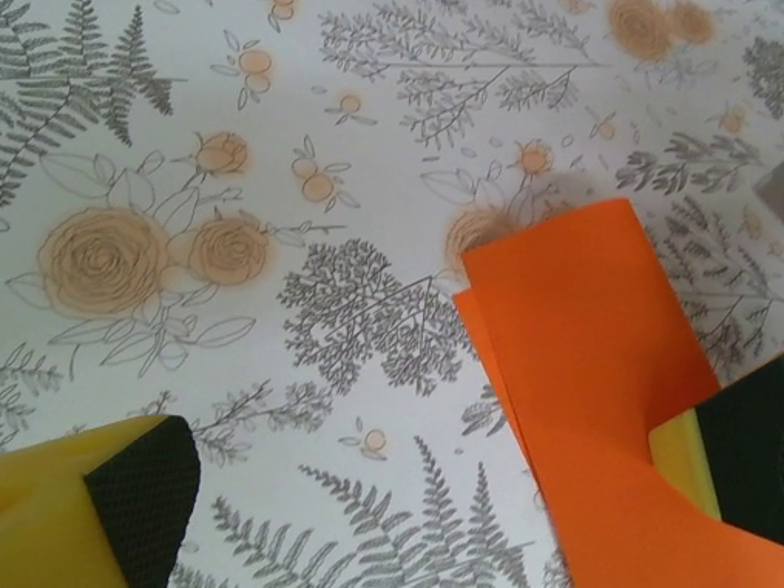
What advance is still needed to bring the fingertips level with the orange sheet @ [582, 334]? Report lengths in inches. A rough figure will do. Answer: 5
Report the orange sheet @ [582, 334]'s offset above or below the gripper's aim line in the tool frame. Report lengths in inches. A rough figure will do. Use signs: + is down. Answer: 3
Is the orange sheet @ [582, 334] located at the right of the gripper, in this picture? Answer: Yes
